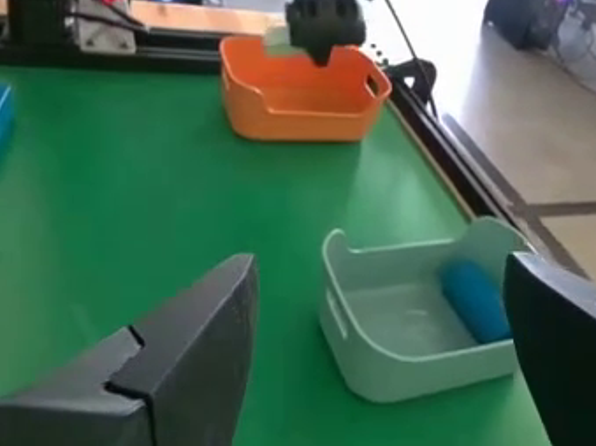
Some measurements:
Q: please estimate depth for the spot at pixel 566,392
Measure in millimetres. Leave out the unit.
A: 83
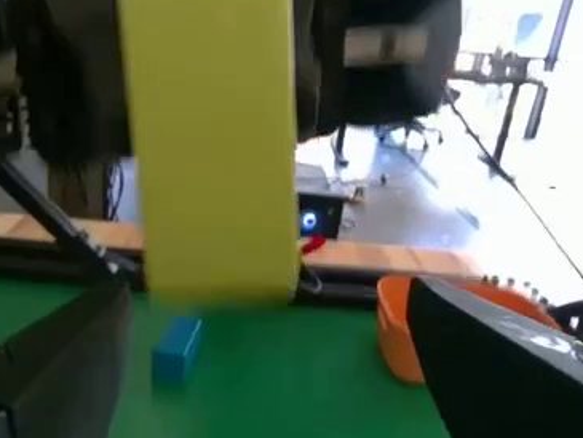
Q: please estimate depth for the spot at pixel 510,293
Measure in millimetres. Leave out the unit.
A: 554
